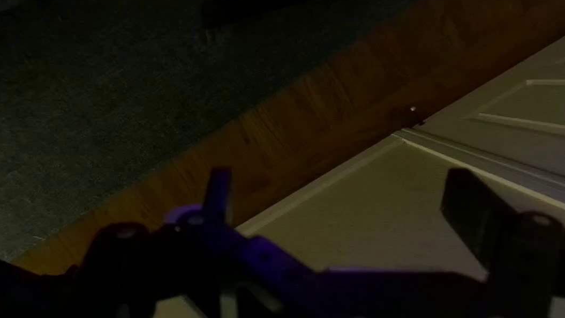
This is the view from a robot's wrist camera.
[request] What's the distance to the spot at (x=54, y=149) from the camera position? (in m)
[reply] 1.540 metres.
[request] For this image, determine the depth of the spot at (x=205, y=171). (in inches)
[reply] 63.0 inches.
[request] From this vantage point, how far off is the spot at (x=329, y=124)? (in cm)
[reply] 159.1 centimetres.
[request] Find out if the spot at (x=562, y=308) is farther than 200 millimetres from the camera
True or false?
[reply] True.
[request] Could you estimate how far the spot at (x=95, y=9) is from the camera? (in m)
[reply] 1.442 metres.
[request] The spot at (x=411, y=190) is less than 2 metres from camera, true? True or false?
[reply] True.
